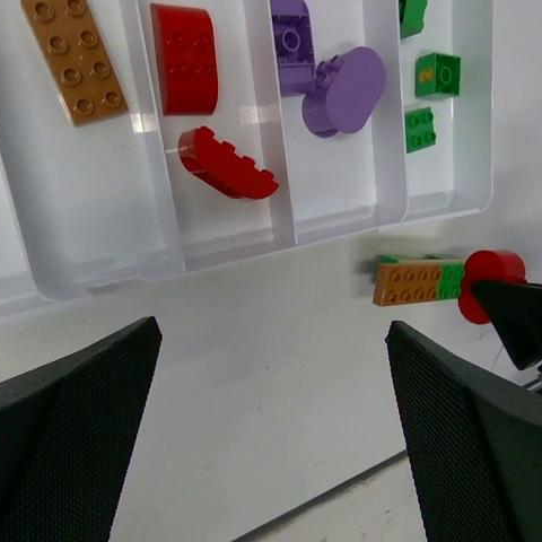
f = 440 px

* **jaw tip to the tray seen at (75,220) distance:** 0.169 m
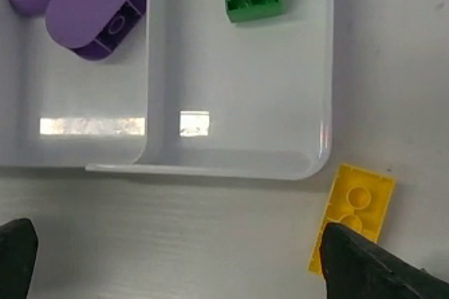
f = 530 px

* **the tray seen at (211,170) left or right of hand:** right
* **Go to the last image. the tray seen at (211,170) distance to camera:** 0.301 m
